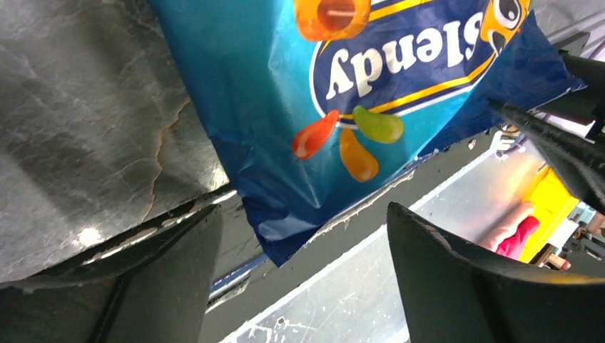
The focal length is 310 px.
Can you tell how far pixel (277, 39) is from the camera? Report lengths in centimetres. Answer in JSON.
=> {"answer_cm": 8.8}
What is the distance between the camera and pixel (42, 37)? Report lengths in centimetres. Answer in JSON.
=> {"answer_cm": 8.7}
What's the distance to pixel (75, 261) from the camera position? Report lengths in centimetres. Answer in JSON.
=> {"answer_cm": 12.4}
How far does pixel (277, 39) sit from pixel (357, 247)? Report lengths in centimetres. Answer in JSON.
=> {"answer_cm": 21.6}
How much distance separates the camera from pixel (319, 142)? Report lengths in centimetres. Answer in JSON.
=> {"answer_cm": 10.8}
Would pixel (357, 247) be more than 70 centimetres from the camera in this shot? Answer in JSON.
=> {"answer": false}
